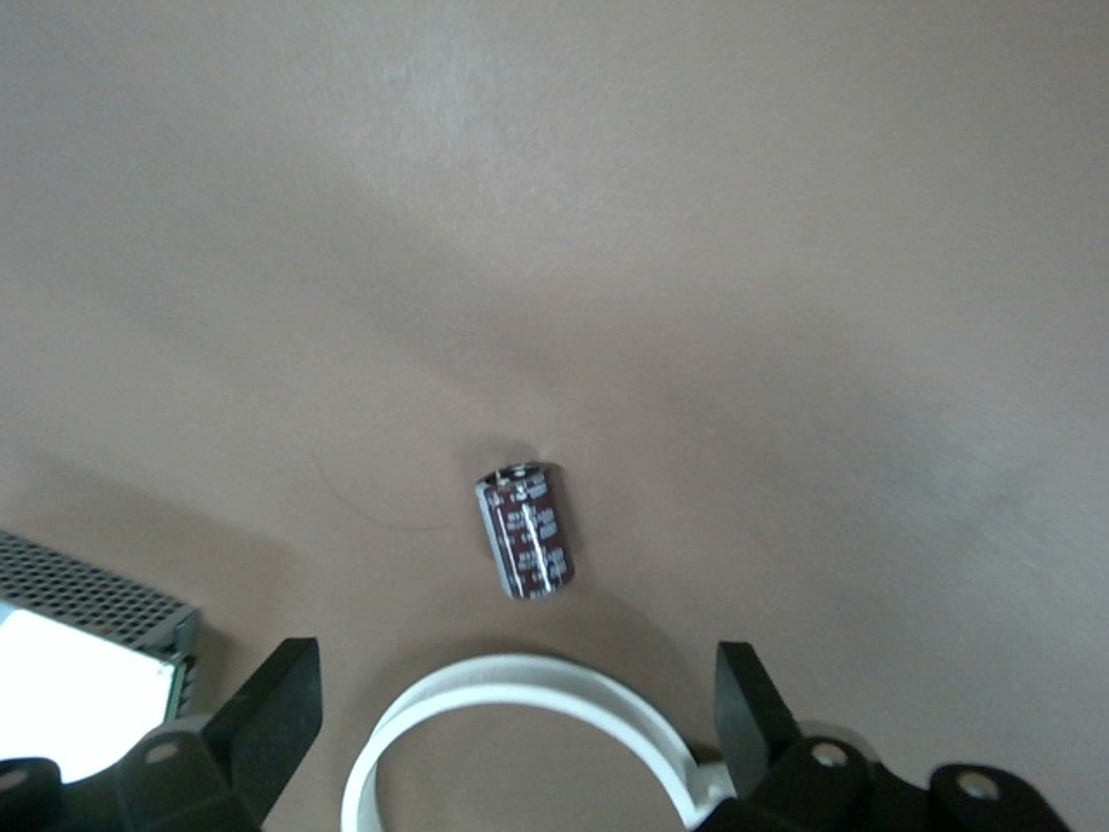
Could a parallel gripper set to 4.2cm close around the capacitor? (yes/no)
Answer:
yes
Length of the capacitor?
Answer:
Somewhere around 5.2cm.
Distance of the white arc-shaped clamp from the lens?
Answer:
About 27.9cm from the camera.
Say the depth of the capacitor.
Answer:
Its depth is about 25.1cm.
